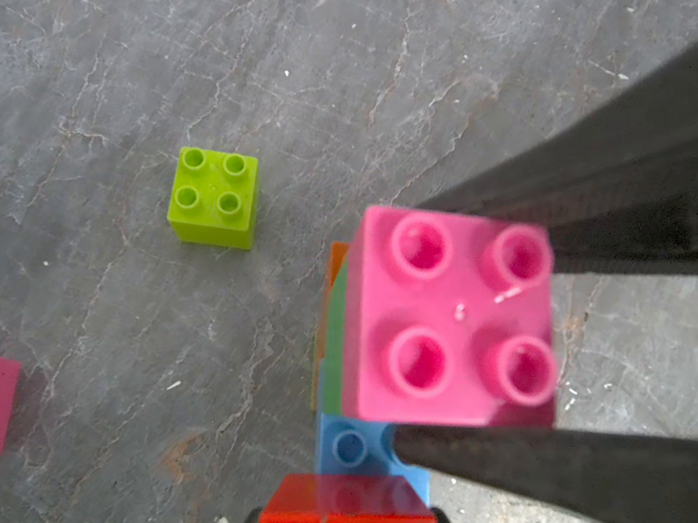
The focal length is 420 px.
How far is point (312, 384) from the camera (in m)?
0.18
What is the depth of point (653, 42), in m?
0.25
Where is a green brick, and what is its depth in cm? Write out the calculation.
Pixel: (214, 192)
Edges: (172, 192), (257, 203)
Apparent size = √((257 − 172)² + (203 − 192)²) = 86 px
Real size ≈ 3.3 cm
Distance from the camera = focal length × real size ÷ apparent size = 420 × 3.3 ÷ 86 = 16.1 cm
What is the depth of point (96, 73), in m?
0.20
